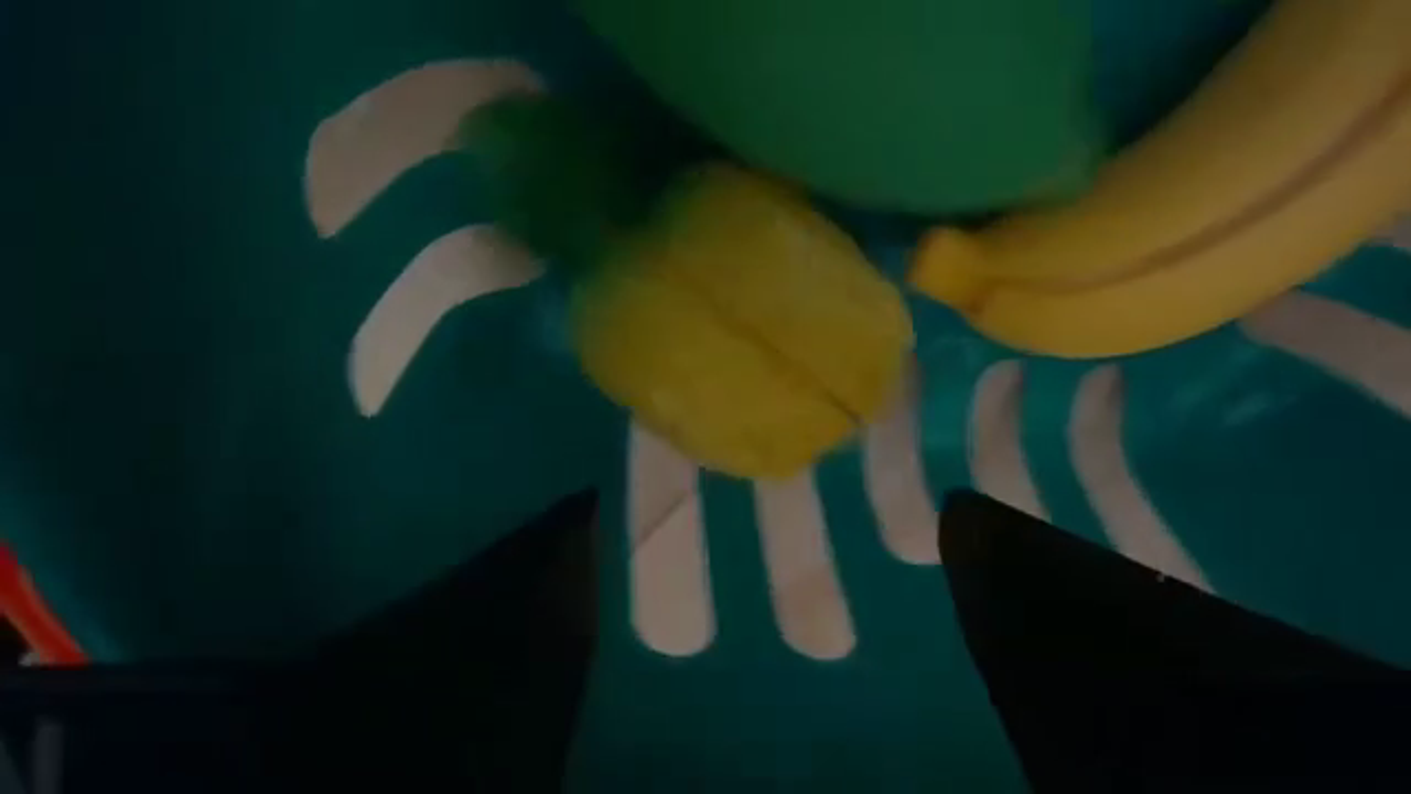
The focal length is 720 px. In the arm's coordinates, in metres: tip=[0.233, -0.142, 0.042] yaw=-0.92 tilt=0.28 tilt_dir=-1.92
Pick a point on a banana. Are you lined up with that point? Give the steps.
Banana: pixel (1262, 184)
Where the gripper would land: (762, 485)
Error right in the picture ~ 0.081 m
Error up in the picture ~ 0.044 m
Picture right, in the arm's axes = (cos(yaw), sin(yaw)) = (cos(-0.92), sin(-0.92)) = (0.606, -0.796)
Picture up, in the arm's axes = (-sin(yaw), cos(yaw)) = (0.796, 0.606)
Move = error right * picture right + error up * picture up = 0.081 * (0.606, -0.796) + 0.044 * (0.796, 0.606) = (0.084, -0.038) m
Goal = tip + move = (0.233, -0.142) + (0.084, -0.038) = (0.317, -0.180) m
Length of the move = sqrt(0.084**2 + (-0.038)**2) = 0.092 m
Lined up (within 0.02 m)? 0.092 >= 0.02, so no
